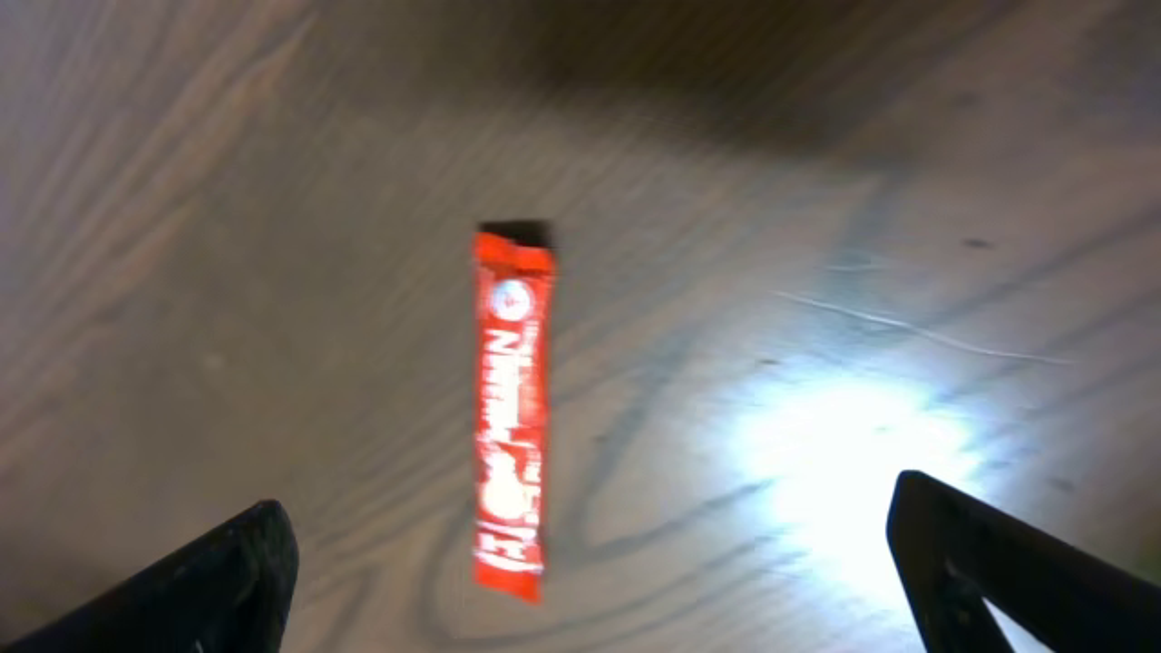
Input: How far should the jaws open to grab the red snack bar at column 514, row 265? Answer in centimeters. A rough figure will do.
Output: The red snack bar at column 514, row 265 is approximately 3 centimeters in width.
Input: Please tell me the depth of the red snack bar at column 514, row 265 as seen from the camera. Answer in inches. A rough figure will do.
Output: The red snack bar at column 514, row 265 lies at roughly 8 inches from the camera.
